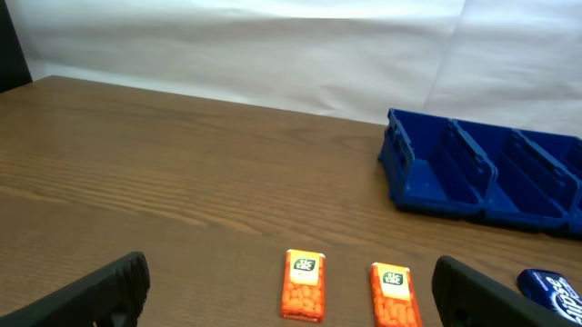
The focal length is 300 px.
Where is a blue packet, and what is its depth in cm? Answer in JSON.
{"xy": [542, 284], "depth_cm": 27.8}
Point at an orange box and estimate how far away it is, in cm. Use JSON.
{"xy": [304, 284], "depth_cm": 26.2}
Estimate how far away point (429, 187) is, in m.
0.438
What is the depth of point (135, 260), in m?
0.094
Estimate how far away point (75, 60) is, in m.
0.626
